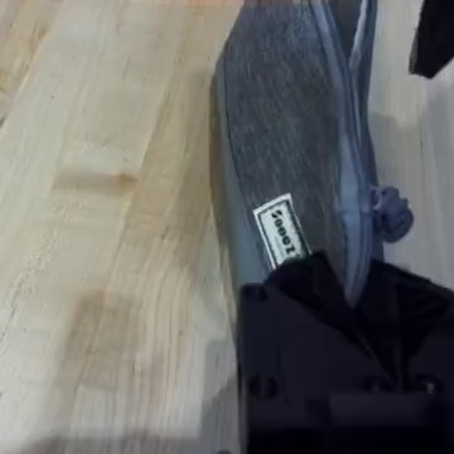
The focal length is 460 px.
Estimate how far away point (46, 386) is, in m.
0.212
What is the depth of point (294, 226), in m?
0.215
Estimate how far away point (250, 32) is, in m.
0.268
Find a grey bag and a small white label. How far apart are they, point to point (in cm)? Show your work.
Grey bag: pixel (309, 206), depth ~ 21.2 cm
Small white label: pixel (278, 221), depth ~ 21.9 cm
Gap in the image plane ~ 1.5 cm
Depth gap = 21.9 - 21.2 = 0.7 cm
Straight-line distance = sqrt(gap in the image plane**2 + depth gap**2) = sqrt(1.5**2 + 0.7**2) = 1.7 cm
